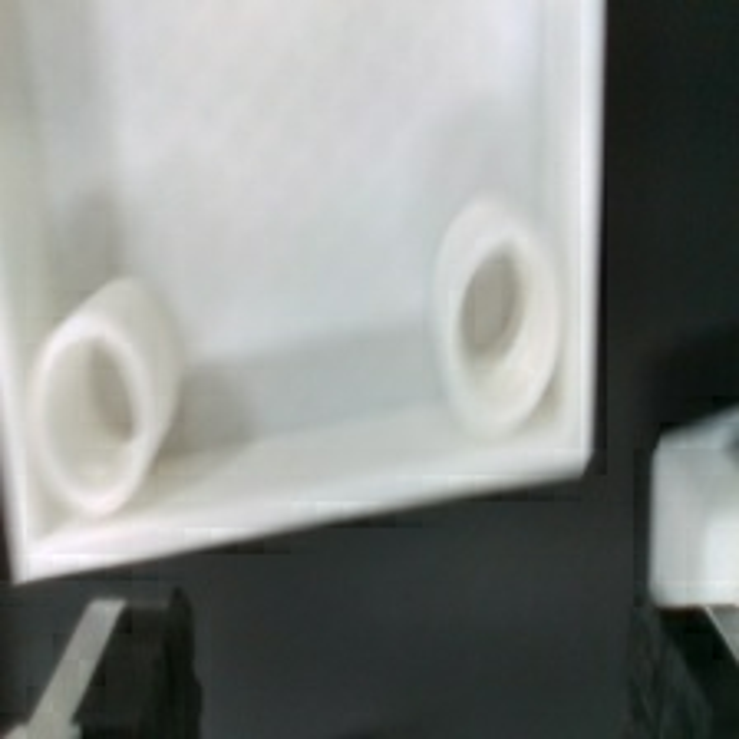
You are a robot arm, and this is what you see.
Please tell me the depth of the point at (x=394, y=74) as seen from the camera. I need it in mm. Its depth is about 172 mm.
Need depth of the point at (x=265, y=648) from the camera. I need it in mm. Its depth is about 201 mm.
Let me know whether the point at (x=687, y=245) is farther from the camera than 80 mm. yes
The point at (x=694, y=417) is how far from the camera? I need it in mm. 195 mm from the camera.
Please report the distance between the lens and the point at (x=407, y=209). I need it in mm. It's about 179 mm away.
Report the point-to-point distance between the point at (x=407, y=209) and the point at (x=694, y=417). I need it in mm. About 117 mm.
